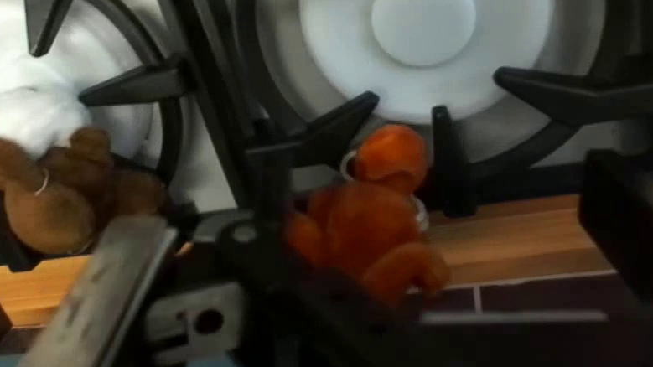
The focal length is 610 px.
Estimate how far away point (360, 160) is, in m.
0.20
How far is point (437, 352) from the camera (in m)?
0.08
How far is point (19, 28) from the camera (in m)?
0.21
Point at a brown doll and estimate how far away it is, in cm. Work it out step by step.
Position in the image: (68, 191)
Endpoints: (16, 236), (78, 129)
Apparent size = sqrt((78 - 16)^2 + (236 - 129)^2) = 124 px
Real size ≈ 3.6 cm
Distance from the camera = focal length * real size / apparent size = 610 * 3.6 / 124 = 17.7 cm
